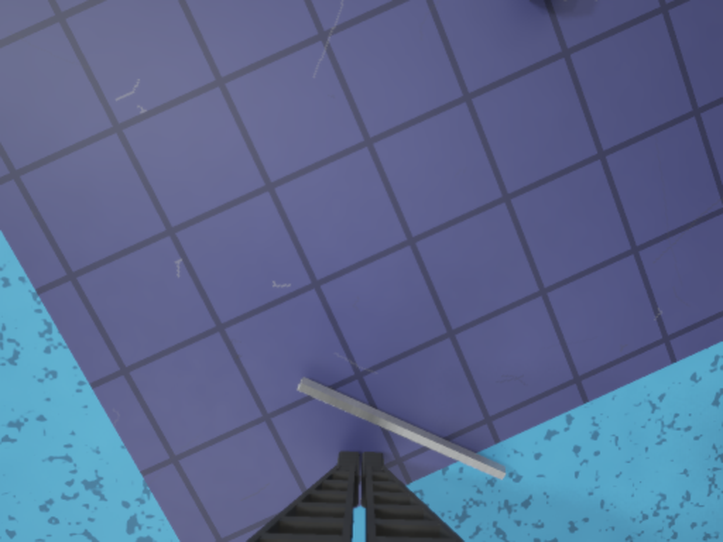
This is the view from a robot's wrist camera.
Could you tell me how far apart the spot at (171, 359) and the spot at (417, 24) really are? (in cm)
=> The distance is about 12.8 centimeters.
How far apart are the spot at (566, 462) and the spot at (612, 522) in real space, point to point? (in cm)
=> 3.0 centimeters
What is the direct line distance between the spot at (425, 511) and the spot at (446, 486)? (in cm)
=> About 5.0 centimeters, straight-line.
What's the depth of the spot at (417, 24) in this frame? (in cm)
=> 10.9 centimeters.
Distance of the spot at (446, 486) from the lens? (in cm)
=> Its depth is about 12.6 centimeters.
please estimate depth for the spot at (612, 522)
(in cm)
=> 13.1 centimeters or so.
